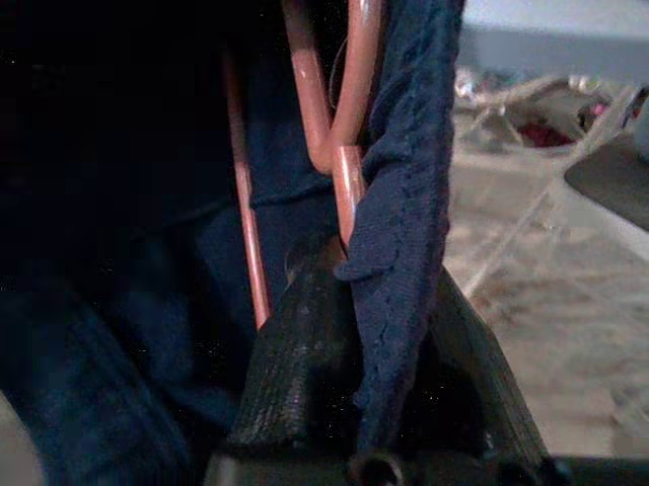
At what distance from the camera does point <260, 224> appear?
Around 5.0 inches.

At what distance from the camera does point <624, 275> appear?
Around 42.7 inches.

At what distance from the camera does point <576, 444> appear?
Around 31.7 inches.

At what distance from the camera does point <377, 311> appear?
Around 2.4 inches.

